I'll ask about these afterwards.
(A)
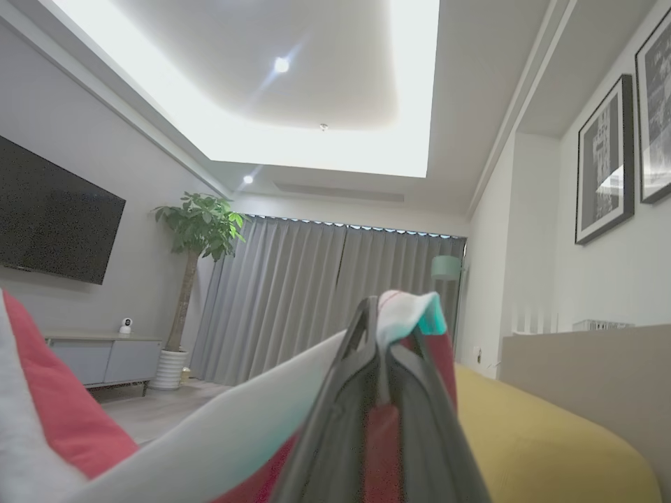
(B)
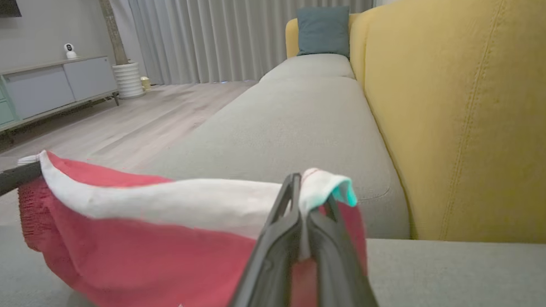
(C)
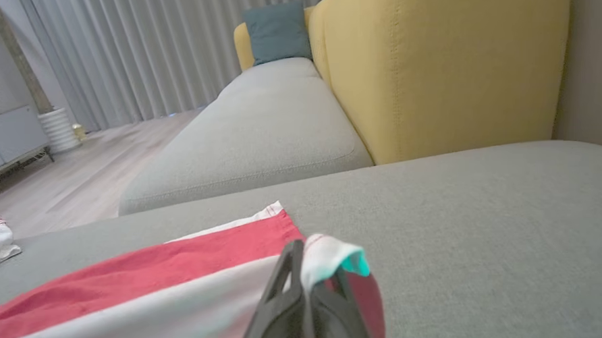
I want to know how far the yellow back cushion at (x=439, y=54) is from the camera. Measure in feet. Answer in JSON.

{"answer_ft": 1.8}

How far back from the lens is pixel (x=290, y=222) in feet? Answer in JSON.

{"answer_ft": 1.2}

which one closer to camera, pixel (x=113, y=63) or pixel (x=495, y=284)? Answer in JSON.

{"answer": "pixel (x=495, y=284)"}

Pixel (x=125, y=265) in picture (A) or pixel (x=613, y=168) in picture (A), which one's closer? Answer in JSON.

{"answer": "pixel (x=613, y=168) in picture (A)"}

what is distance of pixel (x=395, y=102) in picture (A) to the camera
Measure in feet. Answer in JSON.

{"answer_ft": 8.6}

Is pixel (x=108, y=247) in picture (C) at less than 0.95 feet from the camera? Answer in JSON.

{"answer": false}

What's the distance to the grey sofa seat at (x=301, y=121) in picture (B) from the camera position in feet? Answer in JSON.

{"answer_ft": 2.5}

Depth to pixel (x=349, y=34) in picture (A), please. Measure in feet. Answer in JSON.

{"answer_ft": 7.1}

